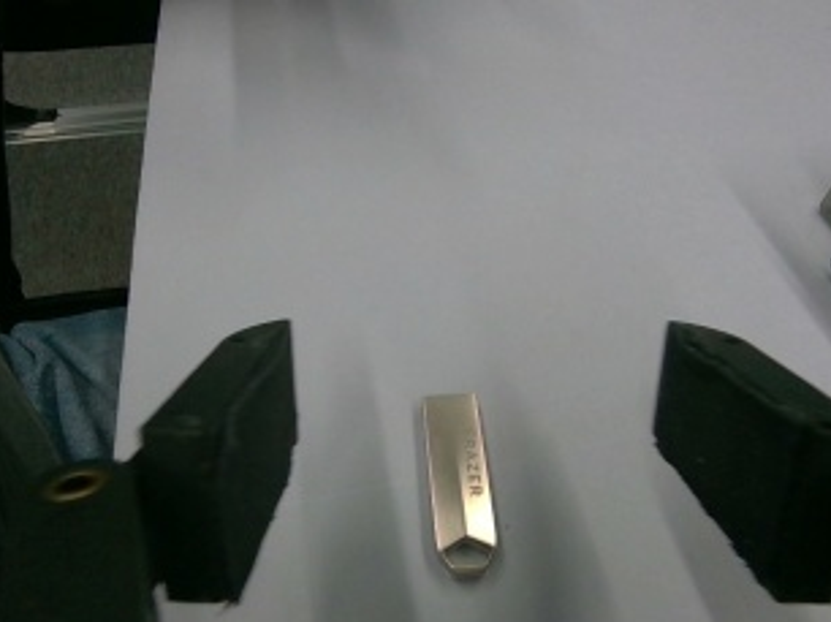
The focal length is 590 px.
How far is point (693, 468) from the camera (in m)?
0.087
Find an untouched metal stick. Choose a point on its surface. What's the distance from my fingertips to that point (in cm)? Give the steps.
Where the fingertips would meet: pixel (474, 359), depth: about 11.2 cm
Untouched metal stick: pixel (460, 482), depth: about 12.3 cm
Ahead = object depth - fingertip depth = 12.3 - 11.2 = 1.1 cm
Right of the fingertips: about -0.2 cm
Down from the fingertips: about 2.6 cm
Straight-line distance = sqrt(ahead^2 + right^2 + down^2) = sqrt(1.1^2 + (-0.2)^2 + 2.6^2) = 2.8 cm
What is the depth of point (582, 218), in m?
0.175
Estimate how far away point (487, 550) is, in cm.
11.6
